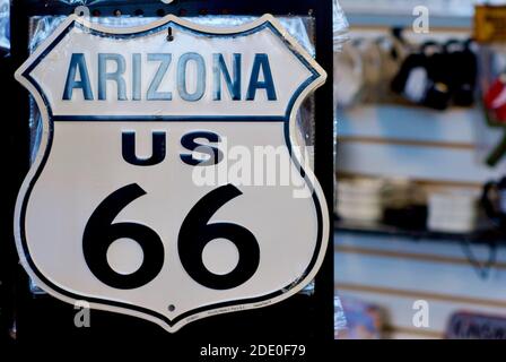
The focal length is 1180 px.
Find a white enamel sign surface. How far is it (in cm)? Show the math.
Pixel: (165, 165)
Edge pixels: (131, 29), (208, 315)
Apparent size = √((208 - 131)² + (315 - 29)²) = 296 px
True size ≈ 27.5 cm
Distance from the camera = focal length × true size / apparent size = 1180 × 27.5 / 296 = 109.6 cm
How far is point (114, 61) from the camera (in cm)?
109.3
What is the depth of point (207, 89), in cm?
109.3
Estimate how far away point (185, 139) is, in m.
1.094
